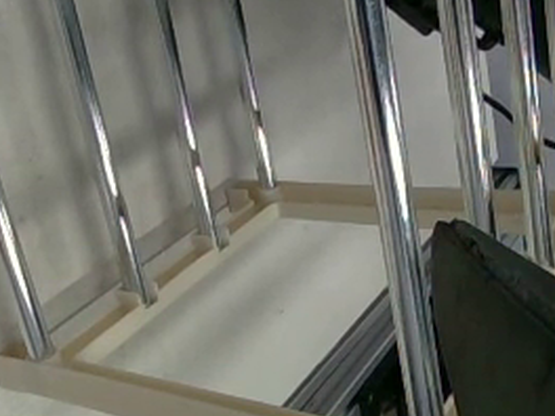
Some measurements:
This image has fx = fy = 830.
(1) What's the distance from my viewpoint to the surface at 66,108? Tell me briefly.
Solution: Depth: 0.362 m.
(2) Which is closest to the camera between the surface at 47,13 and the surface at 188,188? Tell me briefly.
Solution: The closer one is the surface at 47,13.
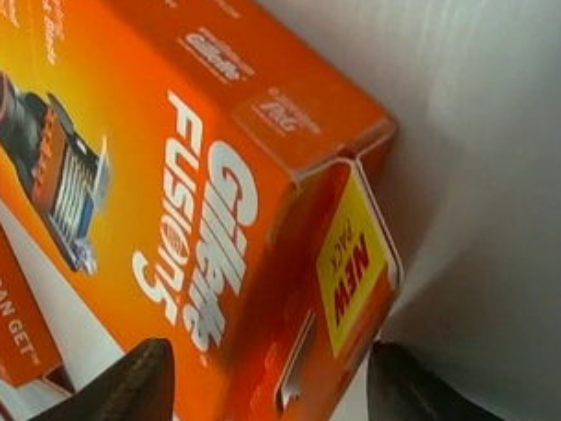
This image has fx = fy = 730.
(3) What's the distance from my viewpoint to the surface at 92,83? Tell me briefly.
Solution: Depth: 0.142 m.
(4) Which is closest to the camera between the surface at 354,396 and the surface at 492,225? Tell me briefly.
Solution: The closer one is the surface at 492,225.
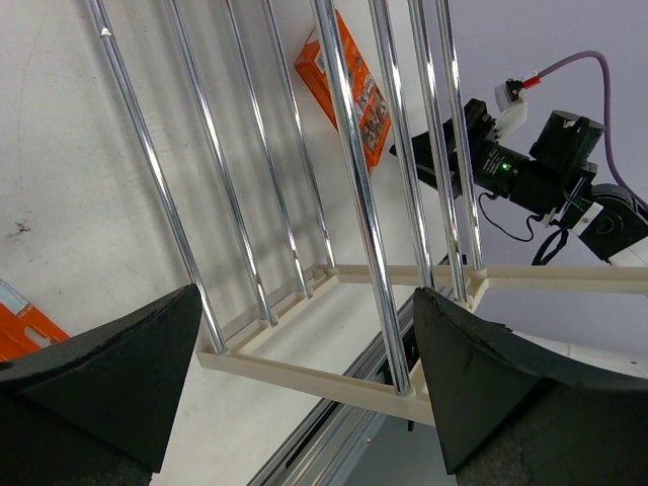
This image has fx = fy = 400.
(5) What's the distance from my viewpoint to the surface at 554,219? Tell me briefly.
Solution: Depth: 0.482 m.
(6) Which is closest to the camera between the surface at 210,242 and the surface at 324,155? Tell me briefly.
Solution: The closer one is the surface at 210,242.
